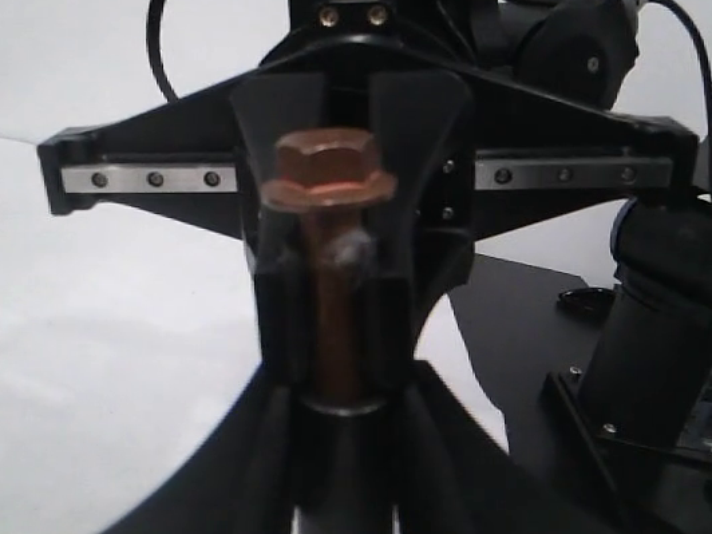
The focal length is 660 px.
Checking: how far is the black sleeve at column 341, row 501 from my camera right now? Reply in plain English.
Seen from the camera, the black sleeve at column 341, row 501 lies at a depth of 0.106 meters.
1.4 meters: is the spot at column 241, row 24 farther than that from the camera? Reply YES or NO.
NO
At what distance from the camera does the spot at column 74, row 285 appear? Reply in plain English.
Along the camera's viewing axis, the spot at column 74, row 285 is 0.485 meters out.
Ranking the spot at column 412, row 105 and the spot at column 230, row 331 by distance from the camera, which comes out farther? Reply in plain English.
For the spot at column 412, row 105 versus the spot at column 230, row 331, the deeper object is the spot at column 230, row 331.
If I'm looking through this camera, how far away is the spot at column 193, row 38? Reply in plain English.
The range from the camera to the spot at column 193, row 38 is 0.700 meters.
